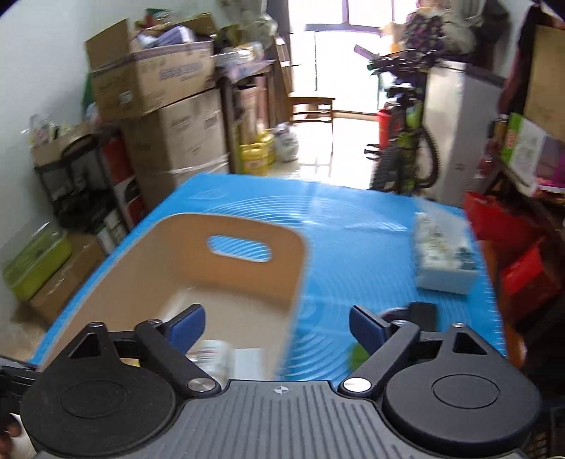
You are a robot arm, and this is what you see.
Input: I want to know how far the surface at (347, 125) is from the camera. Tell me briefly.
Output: Maybe 8.4 ft.
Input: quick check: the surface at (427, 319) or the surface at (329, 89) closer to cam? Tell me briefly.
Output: It looks like the surface at (427, 319) is nearer.
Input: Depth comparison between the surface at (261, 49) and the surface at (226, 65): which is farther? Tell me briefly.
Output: I think the surface at (261, 49).
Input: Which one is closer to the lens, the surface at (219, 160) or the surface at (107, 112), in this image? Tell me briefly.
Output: The surface at (107, 112) is in front.
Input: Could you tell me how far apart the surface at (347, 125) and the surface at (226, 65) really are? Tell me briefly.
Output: Approximately 6.2 ft.
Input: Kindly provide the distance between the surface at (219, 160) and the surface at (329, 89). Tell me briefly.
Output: About 7.3 ft apart.
